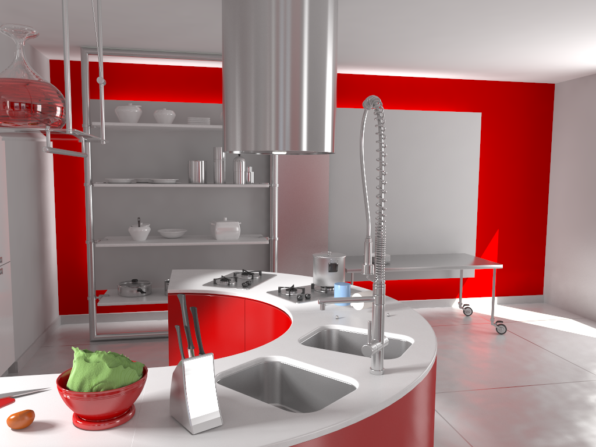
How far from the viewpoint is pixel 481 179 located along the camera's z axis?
19.6 feet

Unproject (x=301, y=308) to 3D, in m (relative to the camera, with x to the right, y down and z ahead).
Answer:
(0.02, 0.42, 2.51)

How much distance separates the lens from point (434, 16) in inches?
137

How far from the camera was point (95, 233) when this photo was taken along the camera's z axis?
4.91m

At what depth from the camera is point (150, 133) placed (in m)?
4.91

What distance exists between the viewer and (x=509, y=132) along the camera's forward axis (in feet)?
19.6

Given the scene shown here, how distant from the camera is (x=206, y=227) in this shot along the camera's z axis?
16.7 ft

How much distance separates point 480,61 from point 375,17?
5.93 ft

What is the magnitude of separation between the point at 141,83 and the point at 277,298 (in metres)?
3.35

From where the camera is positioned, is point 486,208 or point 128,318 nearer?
point 128,318

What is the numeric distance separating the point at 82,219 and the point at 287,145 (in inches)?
130

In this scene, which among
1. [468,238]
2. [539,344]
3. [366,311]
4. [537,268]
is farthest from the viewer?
[537,268]

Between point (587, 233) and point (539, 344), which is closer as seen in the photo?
point (539, 344)

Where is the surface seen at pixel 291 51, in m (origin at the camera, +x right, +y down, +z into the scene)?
(-0.03, -0.87, 2.60)

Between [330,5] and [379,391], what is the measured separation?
6.63ft

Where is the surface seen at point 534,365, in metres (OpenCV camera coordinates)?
(1.92, 1.15, 4.19)

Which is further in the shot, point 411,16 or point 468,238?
point 468,238

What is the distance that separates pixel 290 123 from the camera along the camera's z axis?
2634 millimetres

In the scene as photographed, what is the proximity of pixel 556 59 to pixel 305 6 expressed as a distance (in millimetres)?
3225

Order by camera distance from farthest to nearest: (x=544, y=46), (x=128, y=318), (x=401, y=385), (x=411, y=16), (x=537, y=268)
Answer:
(x=537, y=268), (x=128, y=318), (x=544, y=46), (x=411, y=16), (x=401, y=385)

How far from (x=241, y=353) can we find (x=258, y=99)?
134 centimetres

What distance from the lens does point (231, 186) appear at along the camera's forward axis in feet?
14.9

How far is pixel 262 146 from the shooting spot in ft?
8.69
